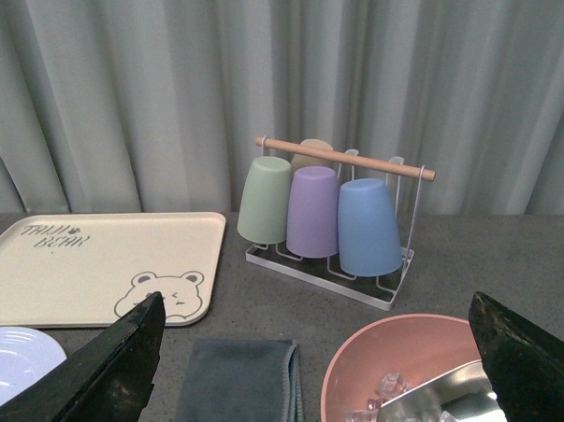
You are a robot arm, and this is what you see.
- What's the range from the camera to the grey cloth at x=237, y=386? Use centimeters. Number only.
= 38.4
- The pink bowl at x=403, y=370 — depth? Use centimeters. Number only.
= 35.5
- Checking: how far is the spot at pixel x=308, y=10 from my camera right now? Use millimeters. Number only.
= 587
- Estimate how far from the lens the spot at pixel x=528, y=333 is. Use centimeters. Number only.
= 8.0
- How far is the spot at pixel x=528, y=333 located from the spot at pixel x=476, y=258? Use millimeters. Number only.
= 577
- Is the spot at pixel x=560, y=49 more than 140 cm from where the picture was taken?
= No.
